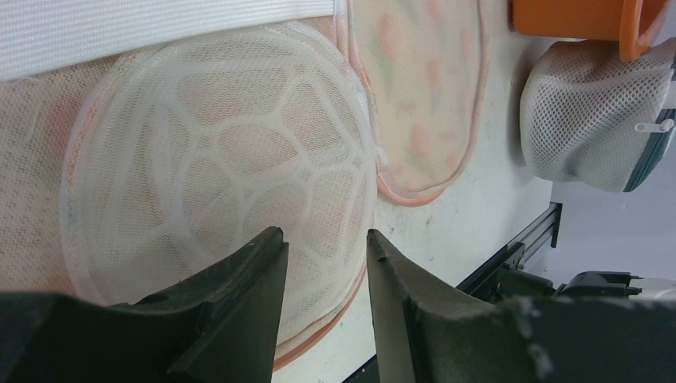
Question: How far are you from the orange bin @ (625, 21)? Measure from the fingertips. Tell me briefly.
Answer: The orange bin @ (625, 21) lies roughly 0.298 m from the fingertips.

